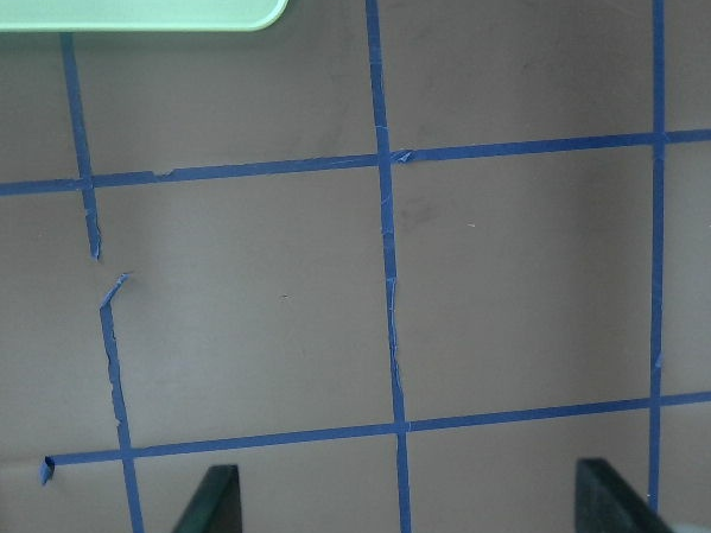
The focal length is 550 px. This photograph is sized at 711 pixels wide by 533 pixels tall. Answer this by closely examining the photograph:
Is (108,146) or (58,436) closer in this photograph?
(108,146)

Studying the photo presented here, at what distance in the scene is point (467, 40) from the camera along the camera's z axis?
45.1 centimetres

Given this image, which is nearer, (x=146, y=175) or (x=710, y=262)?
(x=146, y=175)

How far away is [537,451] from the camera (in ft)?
1.667

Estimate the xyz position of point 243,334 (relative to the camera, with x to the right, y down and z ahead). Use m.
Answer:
(-0.096, 0.059, 0.477)

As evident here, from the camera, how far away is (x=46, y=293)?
1.517 feet

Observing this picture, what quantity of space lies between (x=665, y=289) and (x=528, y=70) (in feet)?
0.754

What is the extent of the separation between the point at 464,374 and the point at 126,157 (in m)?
0.342

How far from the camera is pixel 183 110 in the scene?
44.7 cm

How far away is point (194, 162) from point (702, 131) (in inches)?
17.02

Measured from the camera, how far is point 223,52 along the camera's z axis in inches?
17.42

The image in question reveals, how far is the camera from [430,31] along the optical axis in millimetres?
449

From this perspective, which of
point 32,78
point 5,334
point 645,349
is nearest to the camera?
point 32,78

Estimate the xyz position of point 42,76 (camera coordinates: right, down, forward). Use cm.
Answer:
(-24.7, -14.9, 43.8)

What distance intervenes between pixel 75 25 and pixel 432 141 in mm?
291

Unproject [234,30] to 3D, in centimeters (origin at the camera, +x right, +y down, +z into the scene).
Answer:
(-9.3, -18.2, 42.9)

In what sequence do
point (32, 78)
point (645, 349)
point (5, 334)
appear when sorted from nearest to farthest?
point (32, 78), point (5, 334), point (645, 349)

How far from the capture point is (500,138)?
464mm

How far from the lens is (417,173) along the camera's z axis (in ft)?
1.525

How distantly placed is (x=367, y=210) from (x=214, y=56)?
17.3 cm

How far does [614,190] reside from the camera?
18.73 inches

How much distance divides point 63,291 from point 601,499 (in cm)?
45.2

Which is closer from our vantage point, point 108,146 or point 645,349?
point 108,146
